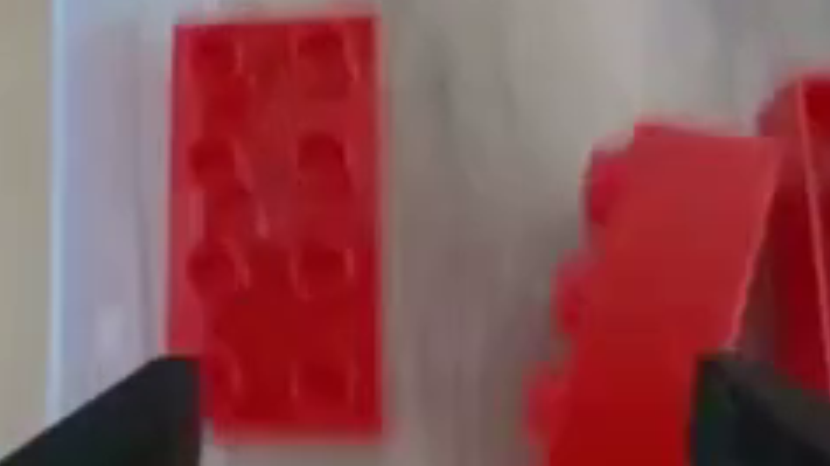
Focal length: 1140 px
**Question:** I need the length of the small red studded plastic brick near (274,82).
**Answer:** 61 mm

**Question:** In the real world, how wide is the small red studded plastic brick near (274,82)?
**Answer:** 30 mm

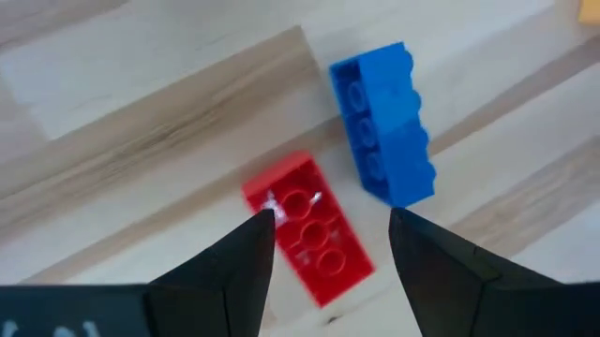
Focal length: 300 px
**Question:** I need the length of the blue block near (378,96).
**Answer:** 62 mm

